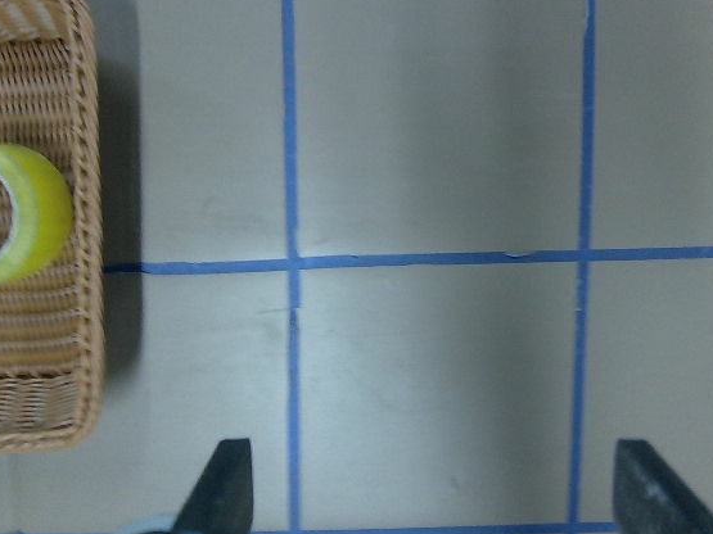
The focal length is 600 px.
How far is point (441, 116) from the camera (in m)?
0.482
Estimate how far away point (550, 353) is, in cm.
50.2
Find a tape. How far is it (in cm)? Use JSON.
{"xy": [35, 185], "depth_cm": 43.1}
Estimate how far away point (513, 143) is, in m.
0.485
